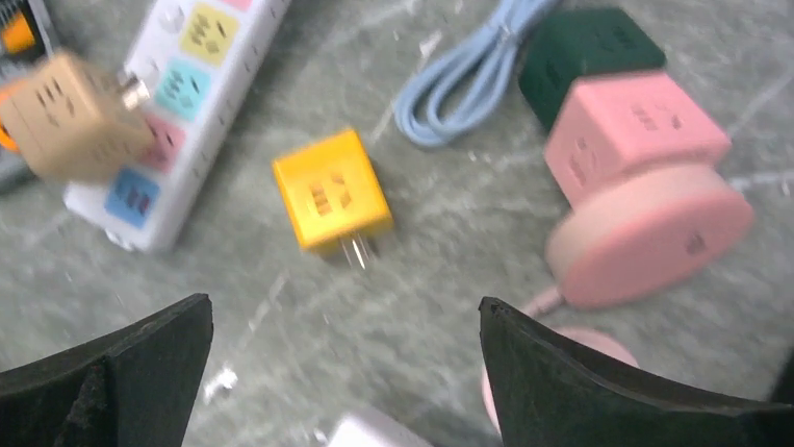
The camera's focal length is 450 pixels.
**Question:** Is the pink cube socket at (633,127) on the gripper's right or left side?
**Answer:** right

**Question:** Figure out the distance from the fingertips to the dark green cube. I need it in cm.
**Answer:** 23.2 cm

**Question:** Estimate how much forward motion is left before the fingertips come level with the pink cube socket at (633,127). I need it in cm.
**Answer:** 10.8 cm

**Question:** In the direction the gripper is pointing, how far off is the tan plug, in cm?
**Answer:** 14.3 cm

**Question:** what's the side-to-side gap from the fingers to the tan plug
I need it in cm.
**Answer:** left by 16.4 cm

**Question:** Tell me which way, left or right, the TCP should go for the long white power strip at (201,46).
**Answer:** left

